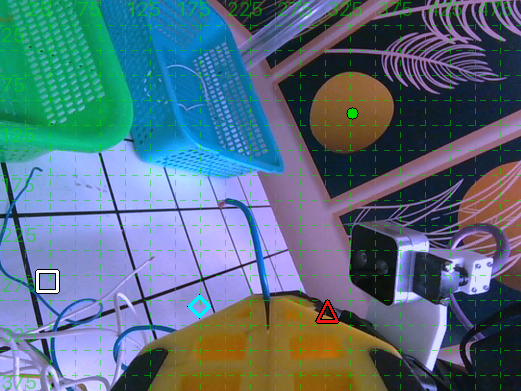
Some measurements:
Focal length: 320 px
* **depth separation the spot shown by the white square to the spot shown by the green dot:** 17 inches
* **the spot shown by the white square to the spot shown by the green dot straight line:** 25 inches
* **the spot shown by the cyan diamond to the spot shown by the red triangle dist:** 9 inches
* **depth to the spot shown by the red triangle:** 8 inches
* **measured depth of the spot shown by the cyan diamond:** 16 inches
